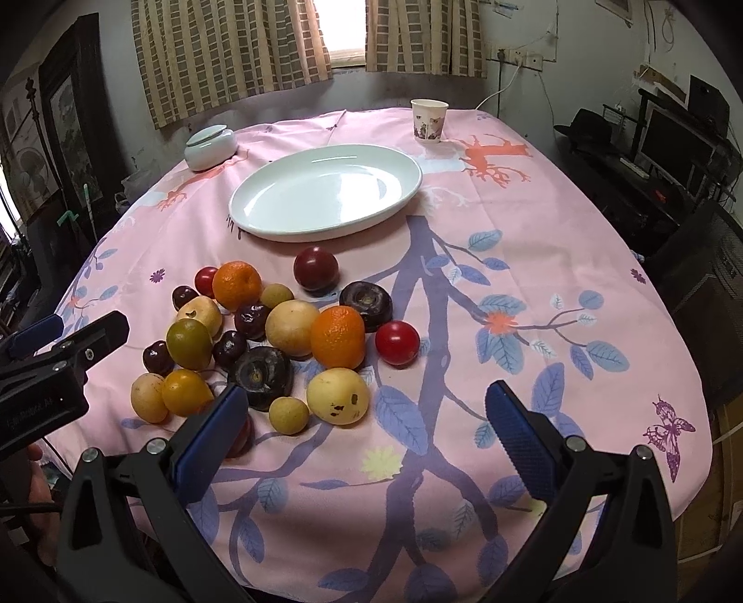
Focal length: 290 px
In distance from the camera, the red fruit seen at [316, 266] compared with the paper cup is closer.
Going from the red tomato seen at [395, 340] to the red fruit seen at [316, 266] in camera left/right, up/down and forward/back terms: 64 mm left, 57 mm up and 48 mm forward.
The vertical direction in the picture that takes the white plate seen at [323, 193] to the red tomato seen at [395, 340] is down.
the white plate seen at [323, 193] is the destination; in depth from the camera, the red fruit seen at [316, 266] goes farther
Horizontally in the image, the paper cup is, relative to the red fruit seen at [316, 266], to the right.
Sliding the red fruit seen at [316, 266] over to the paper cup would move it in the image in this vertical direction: up.
